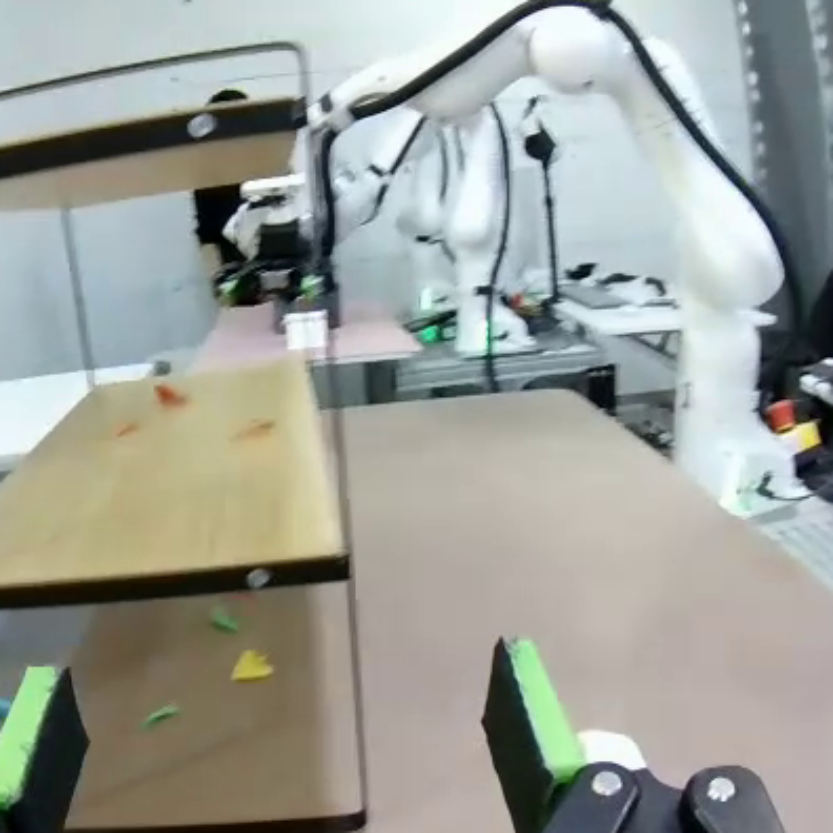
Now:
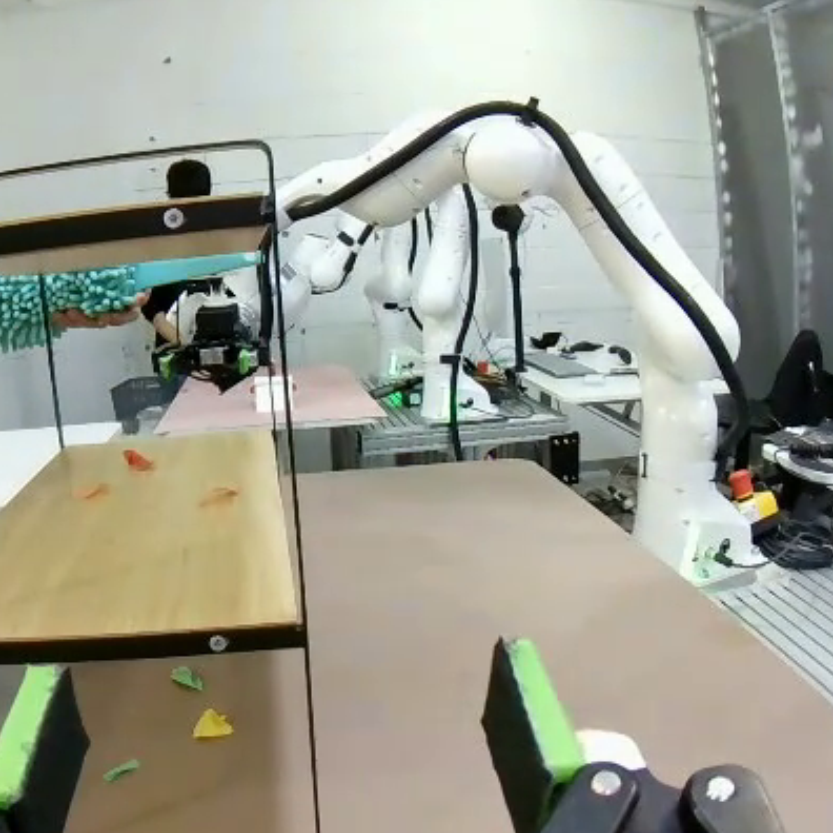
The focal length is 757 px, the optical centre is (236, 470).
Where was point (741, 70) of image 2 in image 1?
[770, 0]
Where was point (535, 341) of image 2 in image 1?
[569, 273]
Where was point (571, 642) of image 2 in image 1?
[617, 576]
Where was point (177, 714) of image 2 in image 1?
[215, 656]
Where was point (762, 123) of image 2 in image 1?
[793, 52]
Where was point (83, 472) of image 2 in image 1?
[114, 410]
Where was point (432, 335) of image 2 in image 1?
[465, 267]
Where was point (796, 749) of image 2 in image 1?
out of view
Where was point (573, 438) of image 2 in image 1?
[609, 370]
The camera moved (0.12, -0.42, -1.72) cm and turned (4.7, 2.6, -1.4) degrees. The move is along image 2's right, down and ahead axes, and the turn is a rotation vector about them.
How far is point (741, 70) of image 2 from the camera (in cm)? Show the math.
In image 1: (770, 0)
Lens distortion: too large to triangulate
Depth by eye ~ 287.1 cm
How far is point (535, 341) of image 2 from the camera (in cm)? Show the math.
In image 1: (569, 273)
Lens distortion: too large to triangulate
Depth by eye ~ 288.2 cm
